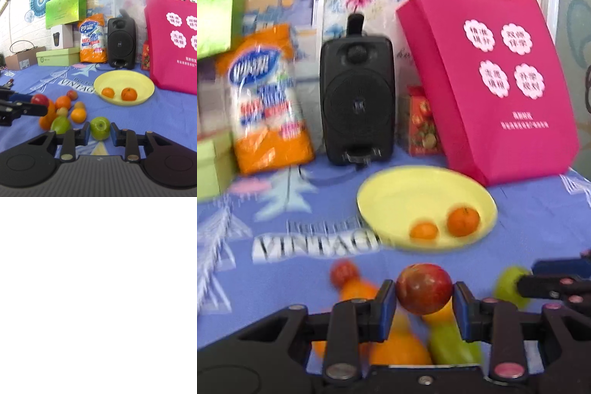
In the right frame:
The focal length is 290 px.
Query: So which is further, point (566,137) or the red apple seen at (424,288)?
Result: Point (566,137), it's more distant.
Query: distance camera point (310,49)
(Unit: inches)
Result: About 20.0 in.
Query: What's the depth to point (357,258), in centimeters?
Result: Depth: 30.9 cm.
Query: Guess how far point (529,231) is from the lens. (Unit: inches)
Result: Depth: 13.8 in.
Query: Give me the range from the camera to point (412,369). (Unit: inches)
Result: Looks like 2.3 in.
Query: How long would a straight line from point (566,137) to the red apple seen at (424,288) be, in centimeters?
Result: Around 52.9 cm, point to point.
